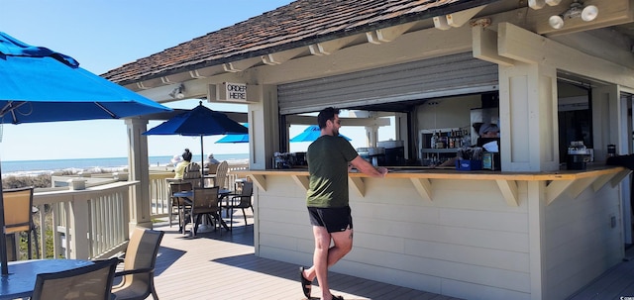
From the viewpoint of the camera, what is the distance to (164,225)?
29.4 feet

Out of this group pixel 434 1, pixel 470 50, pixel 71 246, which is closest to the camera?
pixel 434 1

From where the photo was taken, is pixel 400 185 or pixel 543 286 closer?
pixel 543 286

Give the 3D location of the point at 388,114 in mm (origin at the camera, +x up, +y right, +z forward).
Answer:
(747, 1504, 9469)

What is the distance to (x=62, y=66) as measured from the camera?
2676 mm

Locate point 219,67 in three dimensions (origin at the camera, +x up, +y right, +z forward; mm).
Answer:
(943, -1119, 5188)

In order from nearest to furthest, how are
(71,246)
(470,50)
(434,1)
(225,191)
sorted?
(434,1) → (470,50) → (71,246) → (225,191)

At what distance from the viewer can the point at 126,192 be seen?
6434 millimetres

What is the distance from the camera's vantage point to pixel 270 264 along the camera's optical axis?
17.7 ft

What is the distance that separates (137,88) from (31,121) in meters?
3.48

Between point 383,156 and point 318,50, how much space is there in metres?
1.55

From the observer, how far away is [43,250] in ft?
16.0

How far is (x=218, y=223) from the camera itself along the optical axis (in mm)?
8406

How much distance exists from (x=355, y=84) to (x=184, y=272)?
288cm

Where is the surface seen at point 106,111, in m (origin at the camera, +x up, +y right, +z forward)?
(0.30, -1.65, 3.54)

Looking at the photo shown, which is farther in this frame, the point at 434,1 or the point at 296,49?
the point at 296,49

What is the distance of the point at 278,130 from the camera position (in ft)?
19.4

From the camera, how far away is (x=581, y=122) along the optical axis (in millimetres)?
6035

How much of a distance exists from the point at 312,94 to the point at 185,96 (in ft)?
8.70

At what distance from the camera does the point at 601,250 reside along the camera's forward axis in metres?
4.60

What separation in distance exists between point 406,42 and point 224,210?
791cm

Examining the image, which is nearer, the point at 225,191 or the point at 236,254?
the point at 236,254

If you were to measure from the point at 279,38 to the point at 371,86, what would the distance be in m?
1.13
